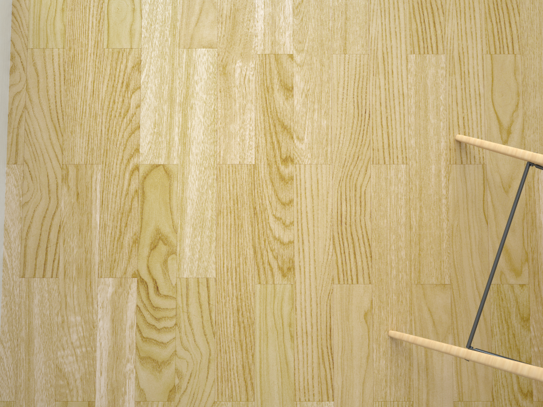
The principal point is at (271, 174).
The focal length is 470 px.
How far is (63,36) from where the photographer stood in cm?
94

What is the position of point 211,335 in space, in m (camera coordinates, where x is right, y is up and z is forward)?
(-0.12, -0.31, 0.91)

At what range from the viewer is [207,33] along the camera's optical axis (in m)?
0.94

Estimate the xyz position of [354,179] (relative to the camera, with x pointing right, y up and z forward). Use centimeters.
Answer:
(16, -1, 92)

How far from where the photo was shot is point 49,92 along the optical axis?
94 cm

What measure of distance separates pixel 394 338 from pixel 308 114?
0.47 metres

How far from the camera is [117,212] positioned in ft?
3.02

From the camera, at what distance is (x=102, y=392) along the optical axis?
90 centimetres

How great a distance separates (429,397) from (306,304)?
0.29 meters

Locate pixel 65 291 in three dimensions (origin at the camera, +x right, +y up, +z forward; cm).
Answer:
(-40, -23, 91)

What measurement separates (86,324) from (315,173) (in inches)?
21.0

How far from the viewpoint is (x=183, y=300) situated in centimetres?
91

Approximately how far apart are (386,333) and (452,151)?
0.38 metres

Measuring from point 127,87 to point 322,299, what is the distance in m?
0.57

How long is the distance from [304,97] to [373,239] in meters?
0.31

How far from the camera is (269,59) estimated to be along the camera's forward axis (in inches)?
37.0

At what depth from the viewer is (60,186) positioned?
0.92 m

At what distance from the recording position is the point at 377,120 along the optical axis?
0.93m
